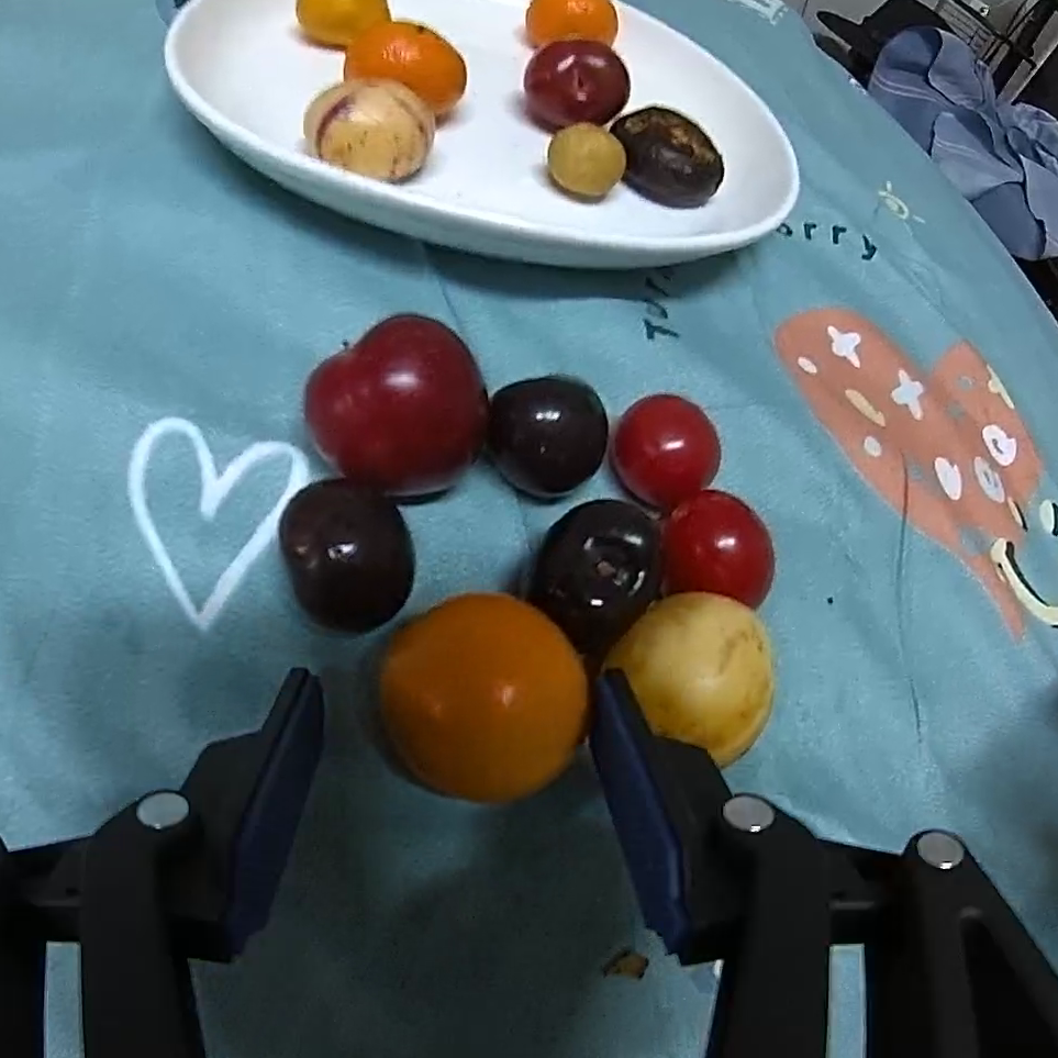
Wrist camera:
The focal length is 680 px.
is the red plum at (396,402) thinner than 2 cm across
No
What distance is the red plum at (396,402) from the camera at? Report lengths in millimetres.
Around 133 mm
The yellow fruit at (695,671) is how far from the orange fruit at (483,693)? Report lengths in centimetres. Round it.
Around 4 cm
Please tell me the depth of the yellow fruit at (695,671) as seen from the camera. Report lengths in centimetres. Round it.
Around 12 cm
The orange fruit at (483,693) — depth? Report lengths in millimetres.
Around 109 mm
